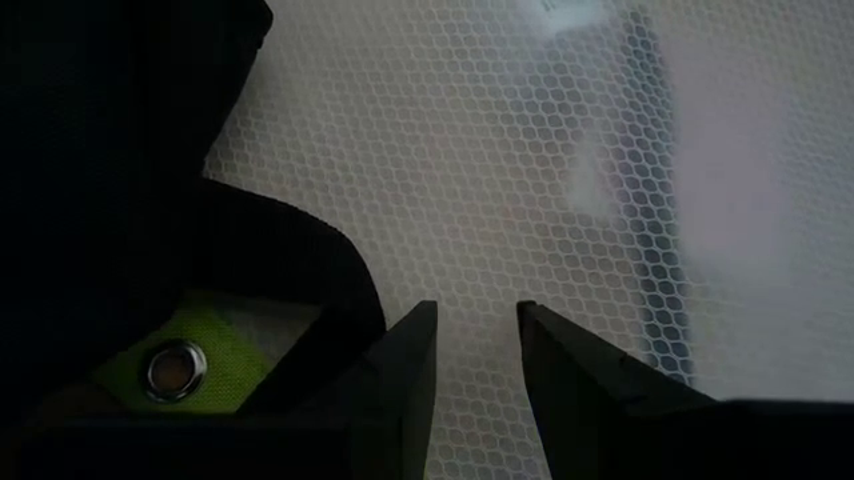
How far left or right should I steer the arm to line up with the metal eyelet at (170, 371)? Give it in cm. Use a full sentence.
The arm's lateral step to align the jaws with the metal eyelet at (170, 371) is 7.7 cm to the left.

